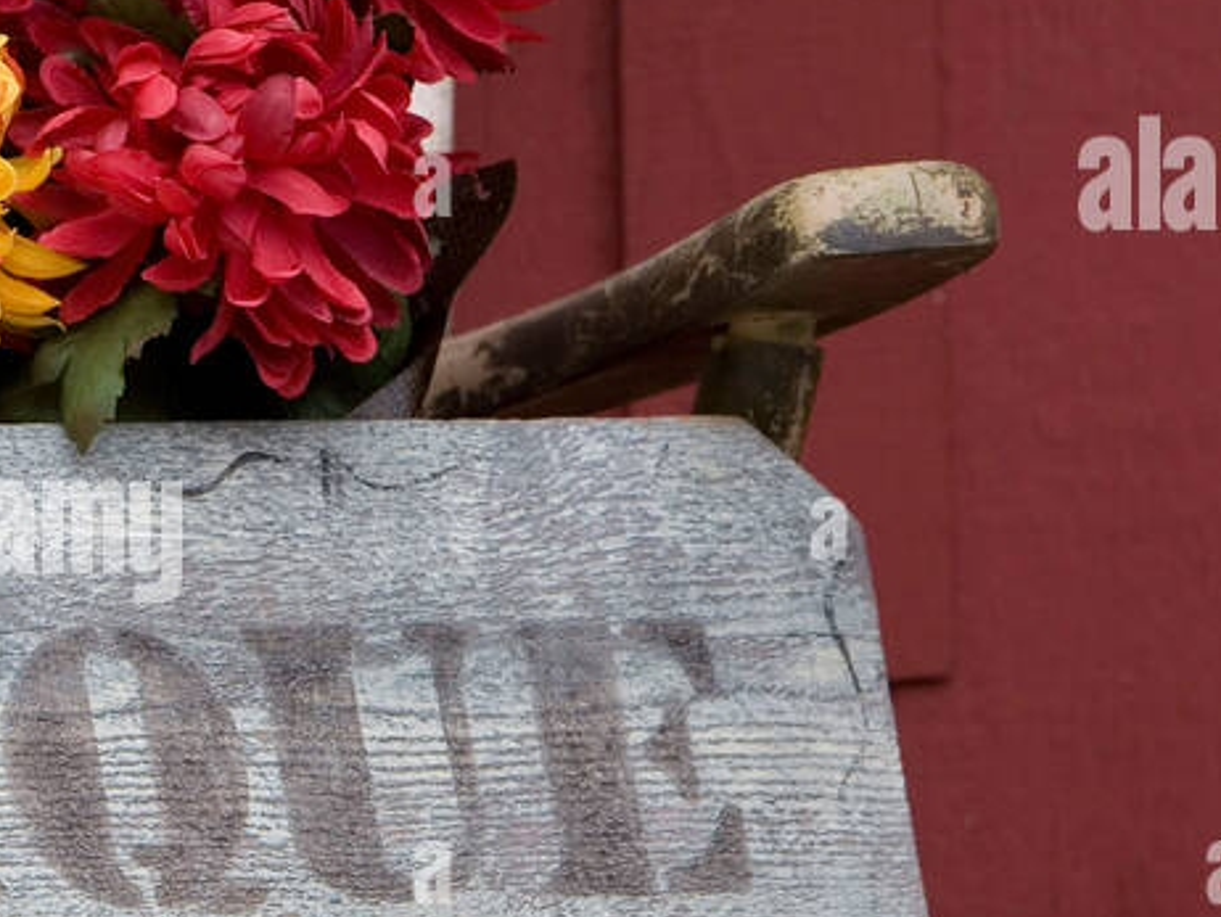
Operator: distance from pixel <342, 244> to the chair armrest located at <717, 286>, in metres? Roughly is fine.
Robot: 0.09 metres
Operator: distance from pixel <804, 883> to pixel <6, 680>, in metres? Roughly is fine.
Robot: 0.19 metres
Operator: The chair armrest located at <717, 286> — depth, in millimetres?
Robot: 1252 millimetres from the camera.
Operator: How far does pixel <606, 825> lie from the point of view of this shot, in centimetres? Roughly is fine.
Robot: I'd say 123 centimetres.
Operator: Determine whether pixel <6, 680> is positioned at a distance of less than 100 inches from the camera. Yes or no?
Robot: Yes
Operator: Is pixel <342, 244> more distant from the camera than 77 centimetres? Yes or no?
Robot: Yes
